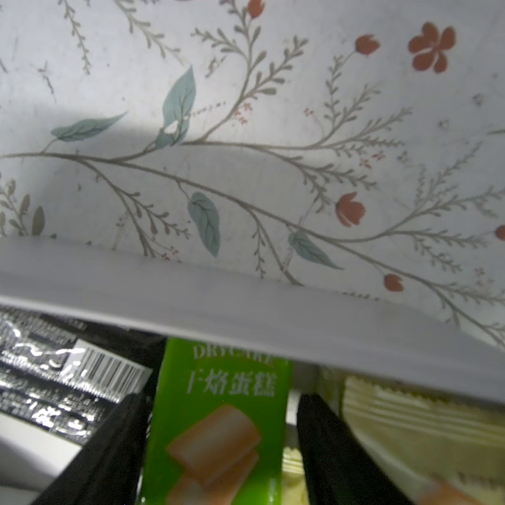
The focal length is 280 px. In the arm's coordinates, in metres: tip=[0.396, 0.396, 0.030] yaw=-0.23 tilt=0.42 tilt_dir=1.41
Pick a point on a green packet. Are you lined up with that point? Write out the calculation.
Green packet: pixel (219, 463)
Going straight down, the gripper lands at: (226, 408)
Error right in the picture ≈ -0.001 m
Error up in the picture ≈ -0.003 m
Picture right, in the arm's axes = (cos(yaw), sin(yaw)) = (cos(-0.23), sin(-0.23)) = (0.974, -0.228)
Picture up, in the arm's axes = (-sin(yaw), cos(yaw)) = (0.228, 0.974)
Move = error right × picture right + error up × picture up = -0.001 × (0.974, -0.228) + (-0.003) × (0.228, 0.974) = (-0.002, -0.003) m
Goal = tip + move = (0.396, 0.396) + (-0.002, -0.003) = (0.394, 0.393) m
Length of the move = √((-0.002)² + (-0.003)²) = 0.004 m
Lined up (within 0.02 m)? 0.004 < 0.02, so yes
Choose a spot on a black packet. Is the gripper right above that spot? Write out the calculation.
Black packet: pixel (48, 369)
Going straight down, the gripper lands at: (226, 408)
Error right in the picture ≈ -0.065 m
Error up in the picture ≈ 0.007 m
Picture right, in the arm's axes = (cos(yaw), sin(yaw)) = (cos(-0.23), sin(-0.23)) = (0.974, -0.228)
Picture up, in the arm's axes = (-sin(yaw), cos(yaw)) = (0.228, 0.974)
Move = error right × picture right + error up × picture up = -0.065 × (0.974, -0.228) + 0.007 × (0.228, 0.974) = (-0.062, 0.022) m
Goal = tip + move = (0.396, 0.396) + (-0.062, 0.022) = (0.334, 0.418) m
Length of the move = √((-0.062)² + 0.022²) = 0.066 m
Lined up (within 0.02 m)? 0.066 ≥ 0.02, so no
